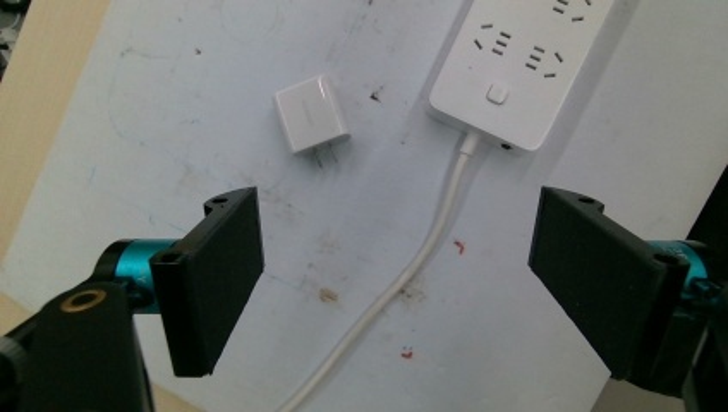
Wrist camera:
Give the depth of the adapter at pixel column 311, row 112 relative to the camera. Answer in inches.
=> ~10.9 inches
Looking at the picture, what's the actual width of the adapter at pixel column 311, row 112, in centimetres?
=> ~4.5 centimetres
